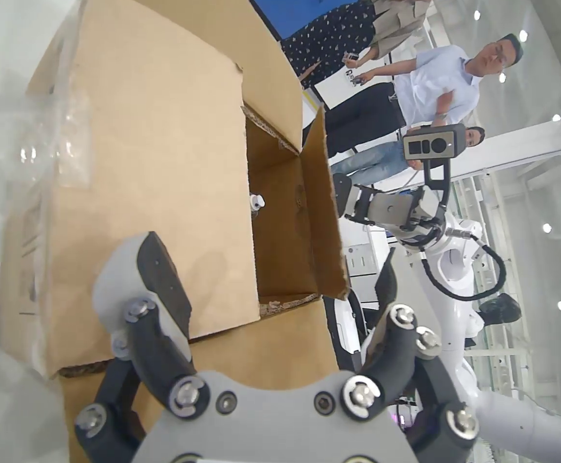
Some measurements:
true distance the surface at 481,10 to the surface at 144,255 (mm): 6987
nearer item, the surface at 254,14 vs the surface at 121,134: surface at 121,134
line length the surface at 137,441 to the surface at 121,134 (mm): 148
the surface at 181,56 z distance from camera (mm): 179
